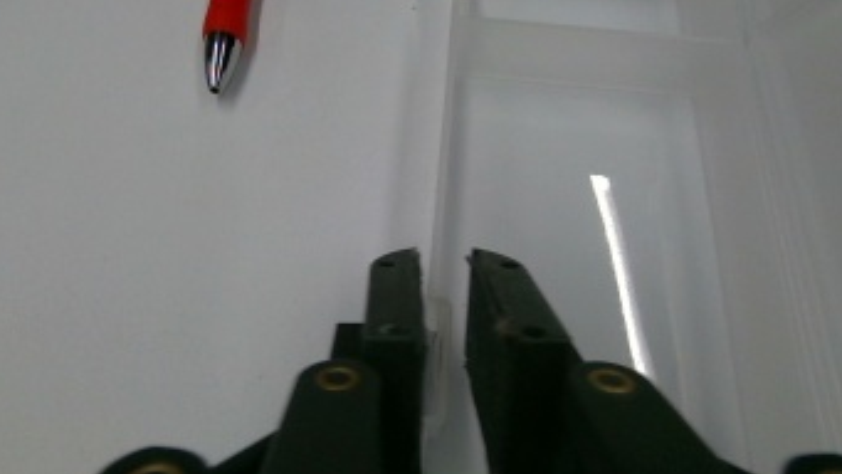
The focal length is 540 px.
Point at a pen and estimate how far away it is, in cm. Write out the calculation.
Location: (225, 30)
Opposite edges: (206, 21), (248, 27)
Size in the image = sqrt((248 - 206)^2 + (27 - 21)^2) = 42 px
Real size: about 1.1 cm
Depth = focal length * real size / size in the image = 540 * 1.1 / 42 = 14.1 cm
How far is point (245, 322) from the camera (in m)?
0.120
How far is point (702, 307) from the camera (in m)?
0.123
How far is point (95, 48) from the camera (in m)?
0.152
